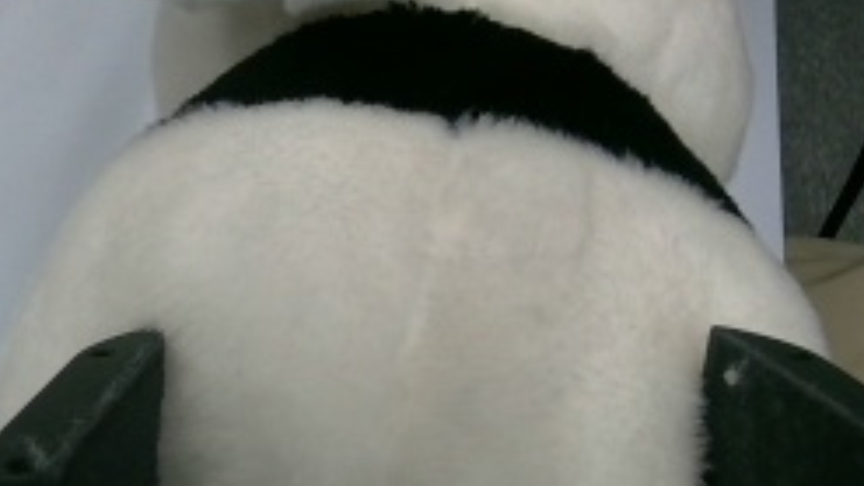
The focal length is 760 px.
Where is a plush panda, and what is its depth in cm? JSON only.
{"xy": [418, 232], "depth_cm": 9.5}
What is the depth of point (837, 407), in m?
0.071
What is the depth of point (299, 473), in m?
0.089
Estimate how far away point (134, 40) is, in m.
0.286
